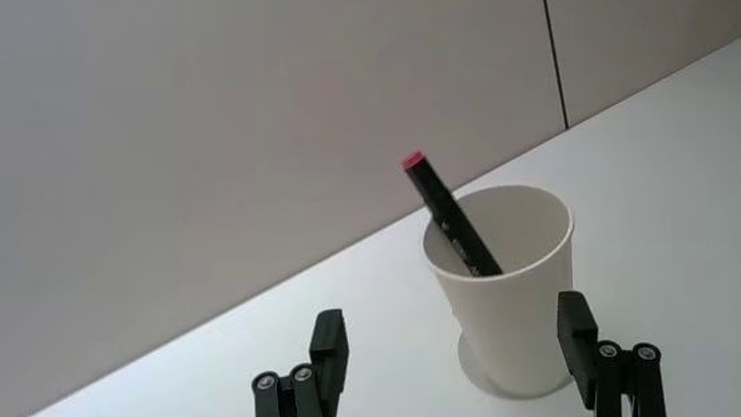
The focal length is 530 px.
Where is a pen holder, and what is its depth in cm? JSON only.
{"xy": [503, 312], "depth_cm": 27.1}
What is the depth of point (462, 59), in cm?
51.8
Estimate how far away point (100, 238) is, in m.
0.42
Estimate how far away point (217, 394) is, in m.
0.39
